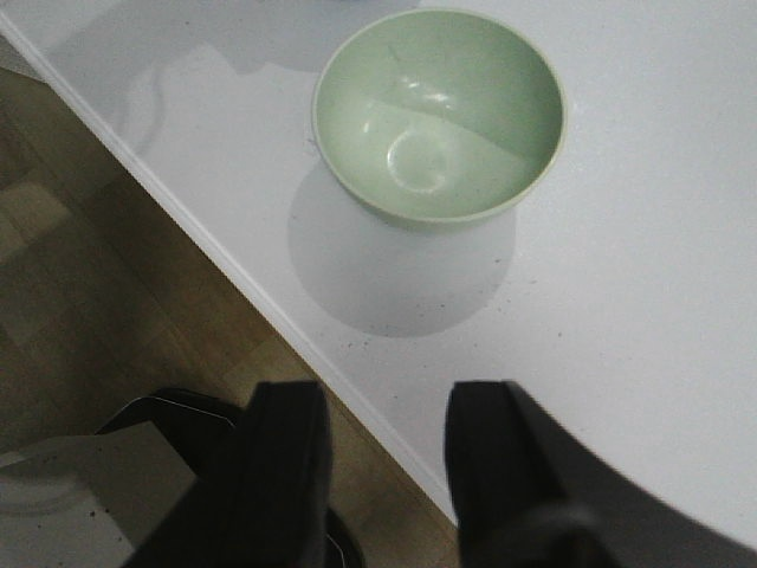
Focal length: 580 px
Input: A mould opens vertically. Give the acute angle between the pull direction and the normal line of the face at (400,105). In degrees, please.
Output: 26
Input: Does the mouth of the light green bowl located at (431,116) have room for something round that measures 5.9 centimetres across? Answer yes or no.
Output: Yes
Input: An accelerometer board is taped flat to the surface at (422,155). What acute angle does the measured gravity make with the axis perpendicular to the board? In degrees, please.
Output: 3
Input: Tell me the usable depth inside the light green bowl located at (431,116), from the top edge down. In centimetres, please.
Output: 5.5
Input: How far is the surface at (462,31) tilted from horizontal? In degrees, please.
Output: 75
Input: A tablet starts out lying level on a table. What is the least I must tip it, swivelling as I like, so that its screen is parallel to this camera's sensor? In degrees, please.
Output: 20
